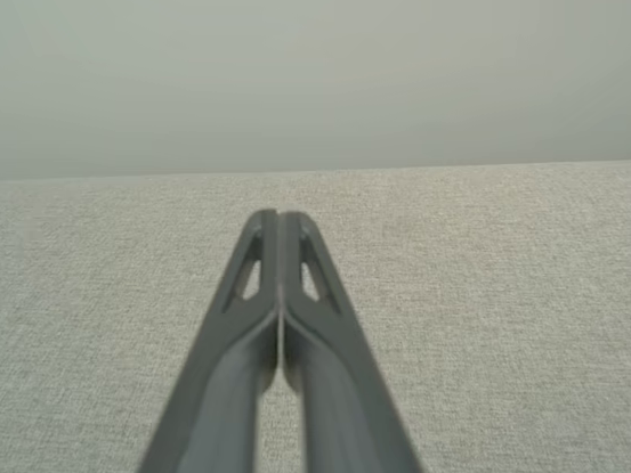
> I'm trying to tell which is farther from the camera, the surface at 140,399 or the surface at 425,96.
(A) the surface at 140,399
(B) the surface at 425,96
B
> what is distance of the surface at 298,136 to the camera
(A) 66 cm
(B) 93 cm
(C) 131 cm
(D) 185 cm
A
> From the camera's point of view, is the surface at 195,41 or the surface at 405,385 farther away?
(A) the surface at 195,41
(B) the surface at 405,385
A
> closest to cam between the surface at 387,119 and the surface at 25,462?
(A) the surface at 25,462
(B) the surface at 387,119
A
